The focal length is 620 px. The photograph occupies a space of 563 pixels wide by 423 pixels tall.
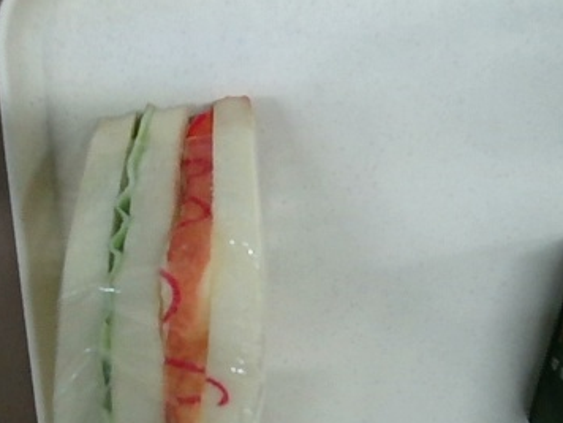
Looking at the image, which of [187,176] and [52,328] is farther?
[52,328]

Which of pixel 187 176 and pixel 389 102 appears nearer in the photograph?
pixel 187 176

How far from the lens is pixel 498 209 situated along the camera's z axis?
8.12 inches

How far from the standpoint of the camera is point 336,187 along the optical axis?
0.20 m

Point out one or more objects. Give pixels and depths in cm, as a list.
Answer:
- wrapped sandwich (158,349): 12.6 cm

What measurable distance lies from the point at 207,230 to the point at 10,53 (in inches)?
3.51

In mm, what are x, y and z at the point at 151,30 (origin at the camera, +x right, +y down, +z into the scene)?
(-39, -54, 183)

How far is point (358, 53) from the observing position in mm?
190

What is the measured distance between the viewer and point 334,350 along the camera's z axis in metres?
0.21

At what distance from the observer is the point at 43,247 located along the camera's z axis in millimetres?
193

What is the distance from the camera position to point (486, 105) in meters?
0.20

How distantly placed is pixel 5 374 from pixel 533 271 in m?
0.18

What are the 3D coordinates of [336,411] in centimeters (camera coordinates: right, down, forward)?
(1.9, 7.1, 21.8)

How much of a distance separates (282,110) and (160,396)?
10.1cm

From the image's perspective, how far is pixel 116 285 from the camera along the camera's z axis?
13.2 centimetres

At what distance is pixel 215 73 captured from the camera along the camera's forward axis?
18.7 centimetres

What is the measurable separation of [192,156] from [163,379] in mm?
57
